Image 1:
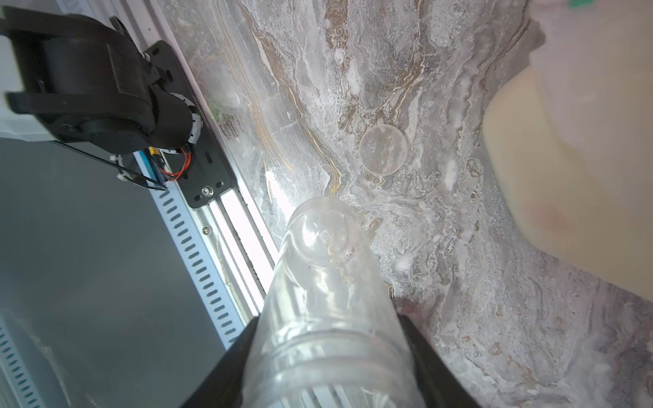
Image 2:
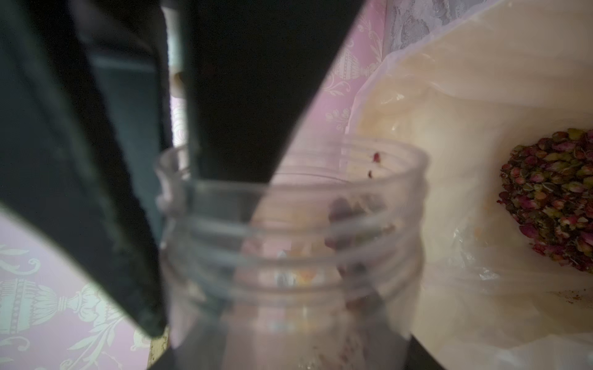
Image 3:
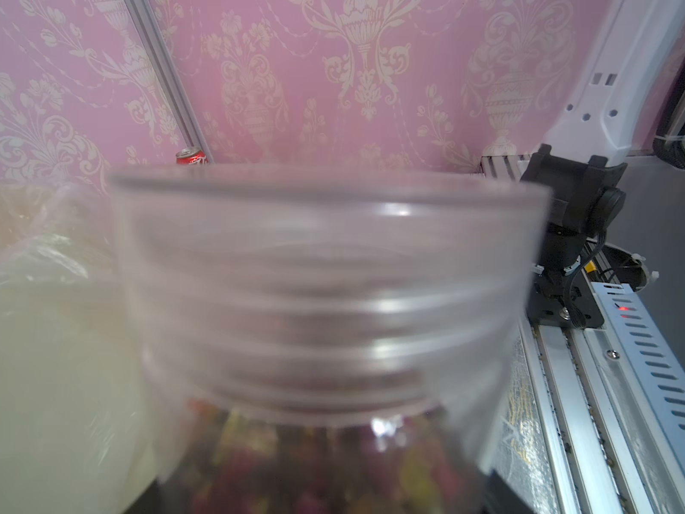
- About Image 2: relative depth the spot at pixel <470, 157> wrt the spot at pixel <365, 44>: -334 mm.
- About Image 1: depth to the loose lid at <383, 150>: 272 mm.
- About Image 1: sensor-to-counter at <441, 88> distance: 259 mm.
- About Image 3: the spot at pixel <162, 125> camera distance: 690 mm.
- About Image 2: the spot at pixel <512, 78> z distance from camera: 152 mm.
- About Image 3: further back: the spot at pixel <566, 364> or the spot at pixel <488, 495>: The spot at pixel <566, 364>.
